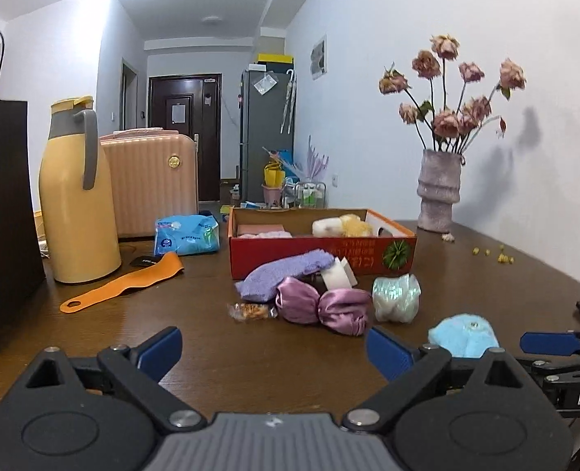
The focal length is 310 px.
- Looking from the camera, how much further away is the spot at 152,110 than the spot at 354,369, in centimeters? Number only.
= 393
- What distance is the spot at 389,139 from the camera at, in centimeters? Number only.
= 145
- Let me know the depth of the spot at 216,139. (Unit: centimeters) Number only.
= 462
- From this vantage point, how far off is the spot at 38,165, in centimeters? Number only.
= 213
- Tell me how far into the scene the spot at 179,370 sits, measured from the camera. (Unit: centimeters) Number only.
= 27
